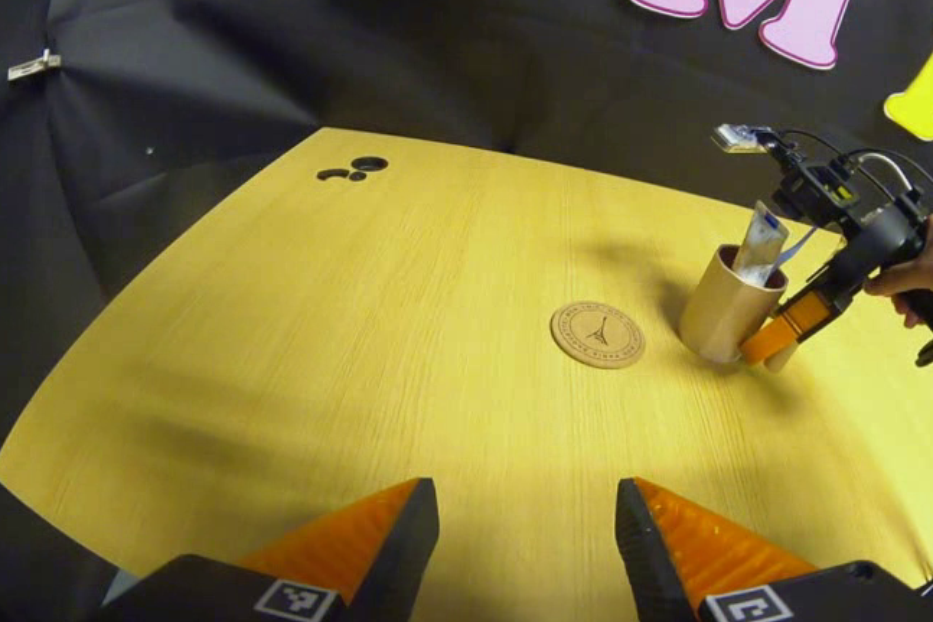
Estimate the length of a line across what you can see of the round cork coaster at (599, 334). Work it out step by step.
Real size ≈ 8.8 cm
Edge pixels: (550, 319), (643, 350)
Apparent size = √((643 − 550)² + (350 − 319)²) = 98 px
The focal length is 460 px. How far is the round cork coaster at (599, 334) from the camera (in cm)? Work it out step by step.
Distance = focal length × real size ÷ apparent size = 460 × 8.8 ÷ 98 = 41.3 cm
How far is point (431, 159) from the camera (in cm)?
62.4
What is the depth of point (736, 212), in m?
0.715
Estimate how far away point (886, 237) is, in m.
0.256
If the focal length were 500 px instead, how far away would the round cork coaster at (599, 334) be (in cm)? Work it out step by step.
Distance = focal length × real size ÷ apparent size = 500 × 8.8 ÷ 98 = 44.9 cm
